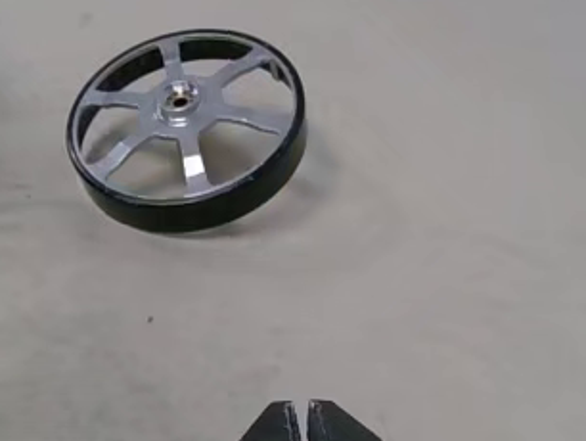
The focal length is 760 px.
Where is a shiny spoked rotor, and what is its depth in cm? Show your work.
Location: (192, 100)
Edge pixels: (67, 131), (303, 131)
Apparent size = 303 − 67 = 236 px
Real size ≈ 7.7 cm
Distance = focal length × real size ÷ apparent size = 760 × 7.7 ÷ 236 = 24.8 cm
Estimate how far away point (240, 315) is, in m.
0.21
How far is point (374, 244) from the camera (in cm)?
23.7
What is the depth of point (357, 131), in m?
0.28
